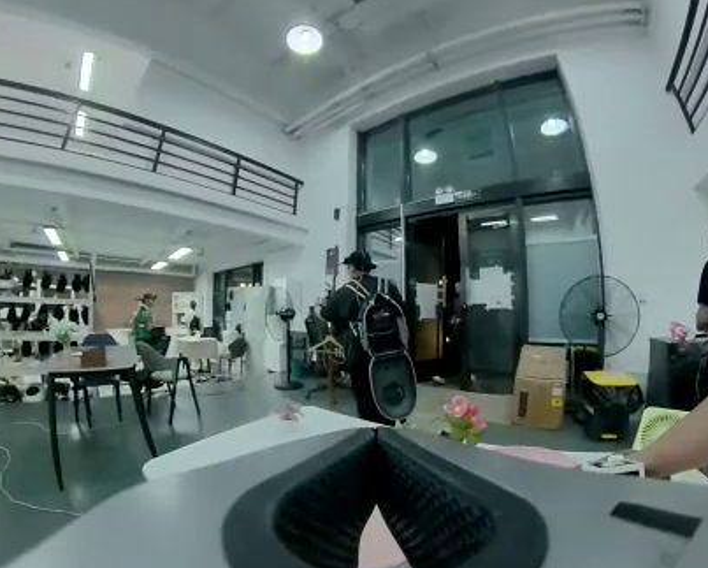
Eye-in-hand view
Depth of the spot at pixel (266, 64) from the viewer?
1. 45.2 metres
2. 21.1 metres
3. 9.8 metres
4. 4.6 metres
4.
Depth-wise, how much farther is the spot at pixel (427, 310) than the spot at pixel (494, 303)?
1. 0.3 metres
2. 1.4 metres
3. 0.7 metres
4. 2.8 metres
3.
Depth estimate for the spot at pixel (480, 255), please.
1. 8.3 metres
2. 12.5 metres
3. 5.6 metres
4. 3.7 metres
4.
